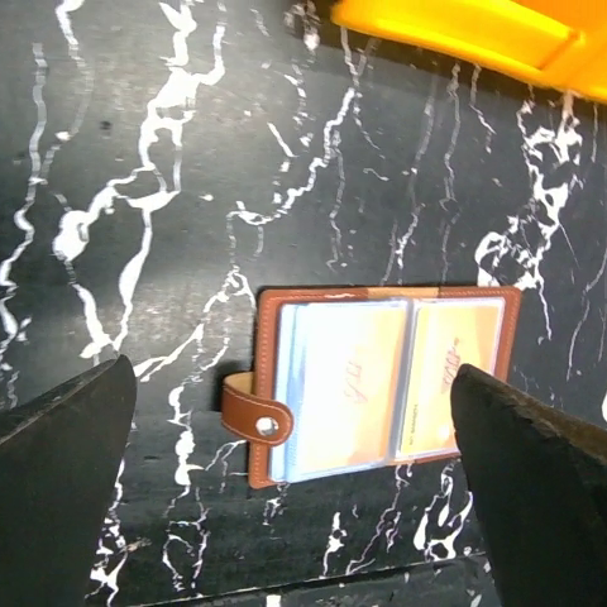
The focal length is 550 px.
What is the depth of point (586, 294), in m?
0.350
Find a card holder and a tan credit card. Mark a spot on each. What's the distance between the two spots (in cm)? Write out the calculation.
Card holder: pixel (257, 417), depth ≈ 24.1 cm
Tan credit card: pixel (458, 323), depth ≈ 30.0 cm
Difference across the image ≈ 11.3 cm
Depth difference = 30.0 − 24.1 = 5.9 cm
Straight-line distance = √(difference across the image² + depth difference²) = √(11.3² + 5.9²) = 12.7 cm
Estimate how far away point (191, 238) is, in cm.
23.8
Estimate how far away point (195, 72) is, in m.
0.221
